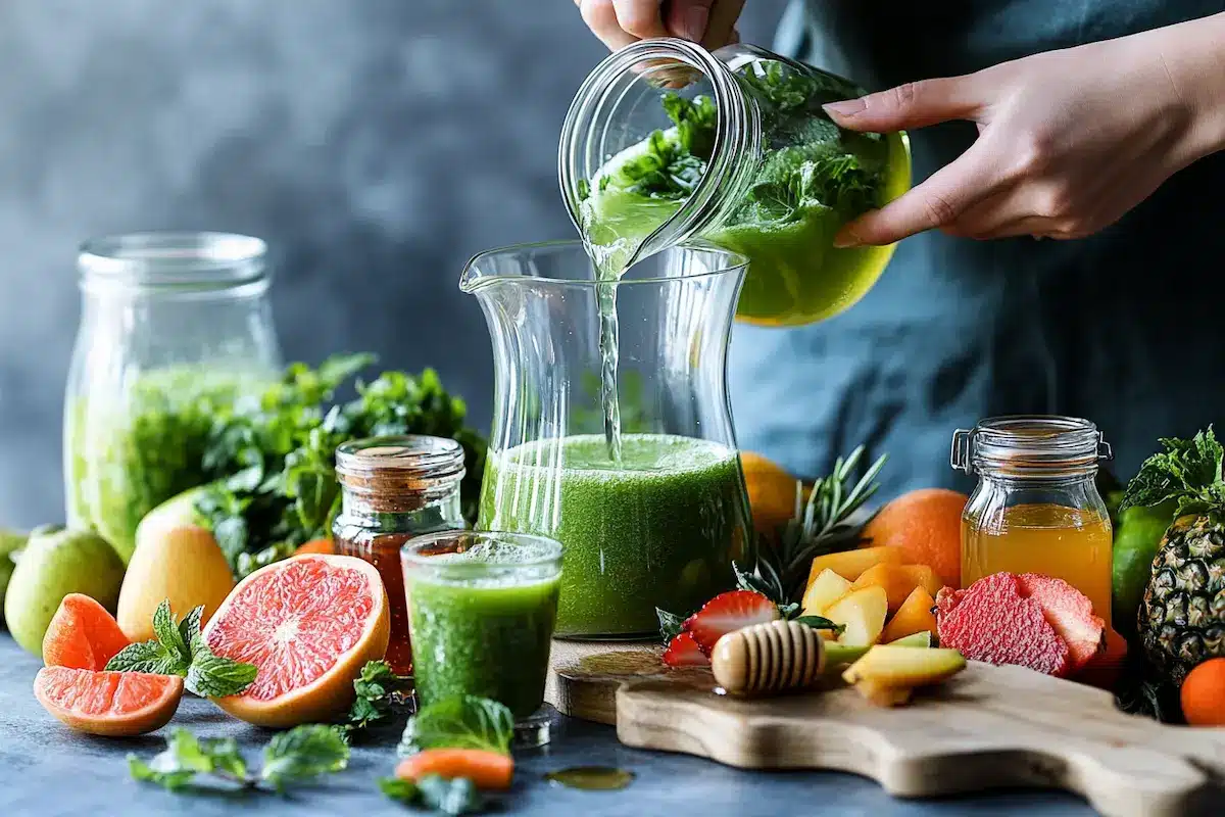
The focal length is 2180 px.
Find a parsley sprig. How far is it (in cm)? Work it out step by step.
Location: (231, 761)
Edges: (128, 766), (348, 751)
Size in pixels = √((348 − 128)² + (766 − 751)²) = 221 px
True size ≈ 10.8 cm
Depth = focal length × true size ÷ size in pixels = 2180 × 10.8 ÷ 221 = 106.5 cm
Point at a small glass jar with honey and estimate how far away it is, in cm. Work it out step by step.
Location: (396, 511)
Edges: (388, 663), (400, 437)
Size in pixels = √((400 − 388)² + (663 − 437)²) = 226 px
True size ≈ 12.7 cm
Depth = focal length × true size ÷ size in pixels = 2180 × 12.7 ÷ 226 = 122.5 cm
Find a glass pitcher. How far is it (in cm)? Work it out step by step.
Location: (663, 429)
Edges: (582, 245), (651, 634)
Size in pixels = √((651 − 582)² + (634 − 245)²) = 395 px
True size ≈ 21.9 cm
Depth = focal length × true size ÷ size in pixels = 2180 × 21.9 ÷ 395 = 120.9 cm
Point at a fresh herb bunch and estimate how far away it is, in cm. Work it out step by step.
Location: (301, 454)
Edges: (198, 511), (441, 388)
Size in pixels = √((441 − 198)² + (511 − 388)²) = 272 px
True size ≈ 18.2 cm
Depth = focal length × true size ÷ size in pixels = 2180 × 18.2 ÷ 272 = 145.9 cm
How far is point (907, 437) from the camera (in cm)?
159.5
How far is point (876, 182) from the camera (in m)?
1.249
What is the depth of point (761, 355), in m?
1.662
